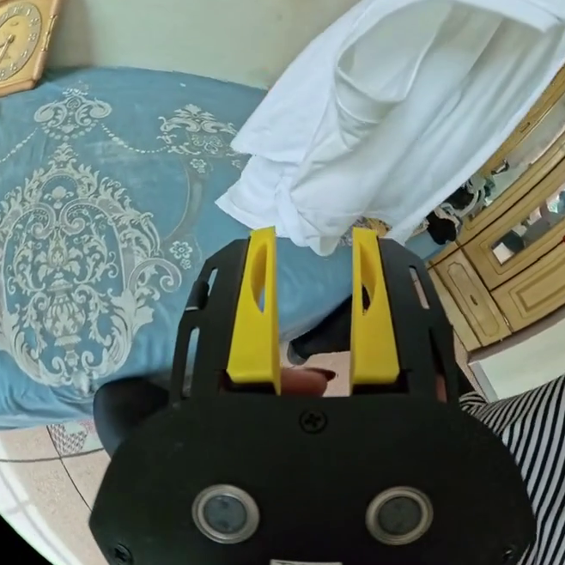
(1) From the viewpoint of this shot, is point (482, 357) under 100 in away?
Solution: yes
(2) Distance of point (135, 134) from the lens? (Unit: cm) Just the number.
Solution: 50
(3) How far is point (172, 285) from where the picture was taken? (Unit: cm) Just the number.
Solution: 41
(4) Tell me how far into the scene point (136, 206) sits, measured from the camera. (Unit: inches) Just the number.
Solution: 17
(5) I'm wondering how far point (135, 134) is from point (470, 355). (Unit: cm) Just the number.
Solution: 247
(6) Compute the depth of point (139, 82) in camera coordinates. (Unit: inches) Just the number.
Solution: 23
